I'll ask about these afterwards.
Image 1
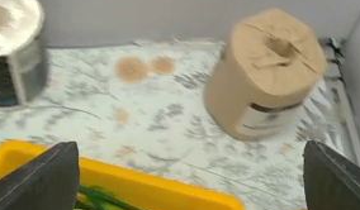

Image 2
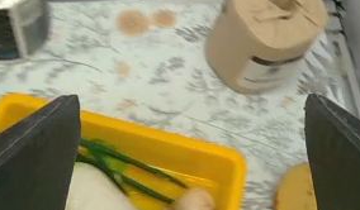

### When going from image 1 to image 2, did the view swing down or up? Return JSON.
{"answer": "down"}

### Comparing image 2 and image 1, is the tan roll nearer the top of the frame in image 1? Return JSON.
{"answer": "no"}

